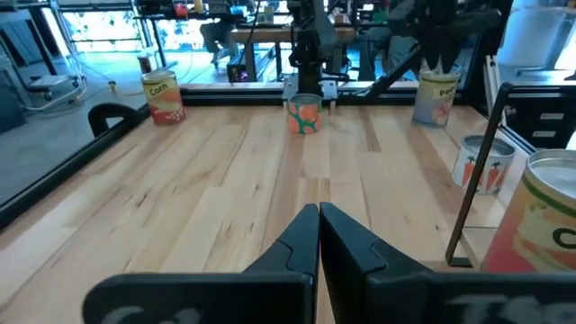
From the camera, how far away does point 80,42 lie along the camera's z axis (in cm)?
390.1

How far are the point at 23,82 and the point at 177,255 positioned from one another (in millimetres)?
4084

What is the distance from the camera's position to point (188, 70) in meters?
3.694

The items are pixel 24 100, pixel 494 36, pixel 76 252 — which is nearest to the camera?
pixel 76 252

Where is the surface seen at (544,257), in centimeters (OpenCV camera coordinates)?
(15.1, 5.5, 17.3)

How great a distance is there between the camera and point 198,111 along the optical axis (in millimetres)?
665

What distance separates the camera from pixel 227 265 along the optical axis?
0.297 m

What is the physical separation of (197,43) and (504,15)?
3989 mm

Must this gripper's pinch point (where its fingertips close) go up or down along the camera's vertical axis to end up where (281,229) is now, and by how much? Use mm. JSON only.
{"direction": "down", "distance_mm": 56}

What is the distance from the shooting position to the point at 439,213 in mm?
351

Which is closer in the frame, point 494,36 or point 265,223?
point 265,223

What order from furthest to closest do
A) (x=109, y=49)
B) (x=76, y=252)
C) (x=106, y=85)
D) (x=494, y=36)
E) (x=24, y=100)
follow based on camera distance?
1. (x=109, y=49)
2. (x=106, y=85)
3. (x=24, y=100)
4. (x=494, y=36)
5. (x=76, y=252)

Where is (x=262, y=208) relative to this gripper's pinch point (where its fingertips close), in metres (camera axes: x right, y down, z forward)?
(-0.046, 0.036, 0.263)

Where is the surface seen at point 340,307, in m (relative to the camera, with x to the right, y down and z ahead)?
(0.013, 0.038, 0.079)

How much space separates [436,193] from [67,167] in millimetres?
543

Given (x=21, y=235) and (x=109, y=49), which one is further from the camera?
(x=109, y=49)

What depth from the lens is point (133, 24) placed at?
386.5 centimetres

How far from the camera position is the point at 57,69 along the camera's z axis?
3.682 meters

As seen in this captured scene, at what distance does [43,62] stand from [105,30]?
85.4 cm

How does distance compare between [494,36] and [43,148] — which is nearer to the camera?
[494,36]

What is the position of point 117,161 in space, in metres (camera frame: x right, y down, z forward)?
(-0.289, -0.006, 0.484)

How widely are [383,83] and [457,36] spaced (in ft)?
0.713

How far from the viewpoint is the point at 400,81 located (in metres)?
0.728

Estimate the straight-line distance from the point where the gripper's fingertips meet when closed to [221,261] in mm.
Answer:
223

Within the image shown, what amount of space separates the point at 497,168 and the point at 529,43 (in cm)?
402.9

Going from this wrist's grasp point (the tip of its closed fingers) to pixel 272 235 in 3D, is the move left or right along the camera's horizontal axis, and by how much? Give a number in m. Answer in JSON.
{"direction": "left", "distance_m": 0.031}

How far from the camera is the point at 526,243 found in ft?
0.595
